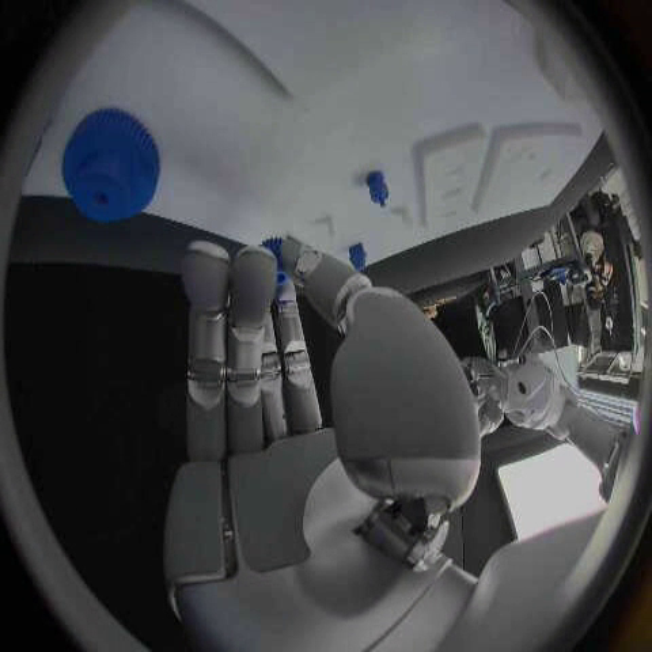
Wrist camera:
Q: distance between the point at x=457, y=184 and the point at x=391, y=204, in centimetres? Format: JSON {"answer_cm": 6.2}
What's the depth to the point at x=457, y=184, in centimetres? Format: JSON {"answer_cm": 11.3}
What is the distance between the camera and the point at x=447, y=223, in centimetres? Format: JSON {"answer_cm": 17.9}
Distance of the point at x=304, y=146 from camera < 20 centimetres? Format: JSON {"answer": true}
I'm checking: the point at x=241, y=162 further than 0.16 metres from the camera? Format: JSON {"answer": false}
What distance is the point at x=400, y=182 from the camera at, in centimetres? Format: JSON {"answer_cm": 12.1}
